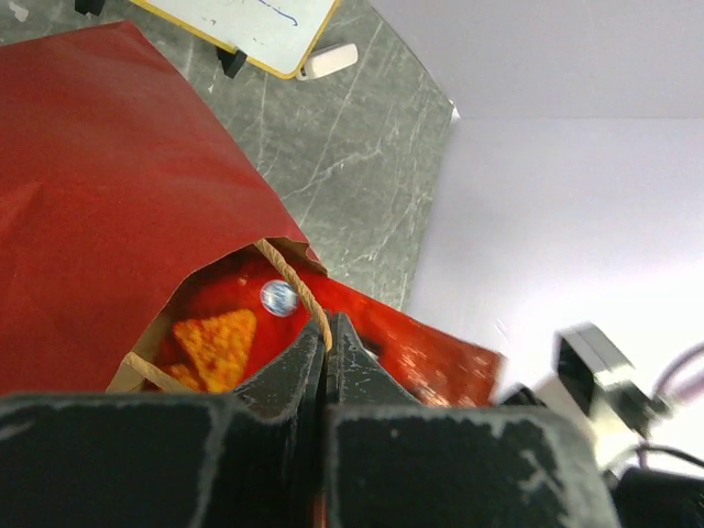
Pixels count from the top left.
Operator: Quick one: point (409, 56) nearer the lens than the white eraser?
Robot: no
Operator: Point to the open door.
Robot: The camera can't see the open door from here.
